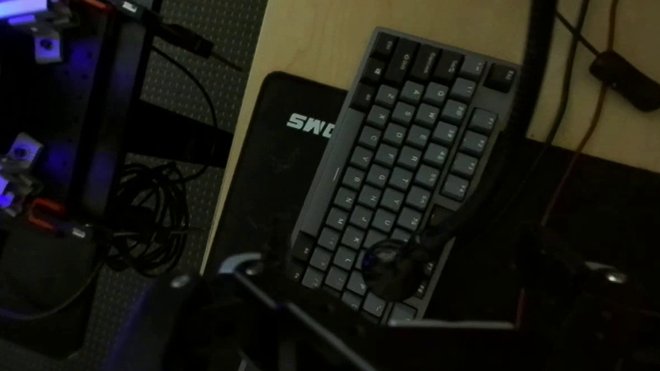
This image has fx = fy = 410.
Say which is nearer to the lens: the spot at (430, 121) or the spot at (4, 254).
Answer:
The spot at (430, 121)
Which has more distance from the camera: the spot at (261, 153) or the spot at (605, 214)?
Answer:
The spot at (261, 153)
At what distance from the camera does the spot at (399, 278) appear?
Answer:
32.1 centimetres
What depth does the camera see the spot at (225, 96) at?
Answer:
123.8 centimetres
